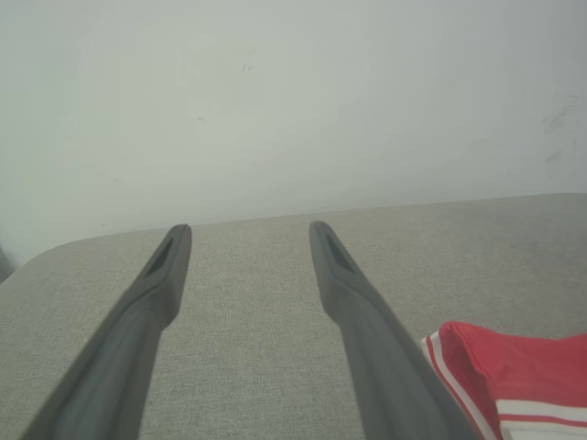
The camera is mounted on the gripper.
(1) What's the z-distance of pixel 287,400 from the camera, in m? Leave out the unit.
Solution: 0.235
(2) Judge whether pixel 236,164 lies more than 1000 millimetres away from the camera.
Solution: No
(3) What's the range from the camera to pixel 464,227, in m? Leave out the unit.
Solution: 0.471
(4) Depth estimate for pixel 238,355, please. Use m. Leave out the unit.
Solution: 0.268
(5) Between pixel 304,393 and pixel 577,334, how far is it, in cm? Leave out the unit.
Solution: 25.8
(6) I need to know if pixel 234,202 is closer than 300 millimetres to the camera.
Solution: No
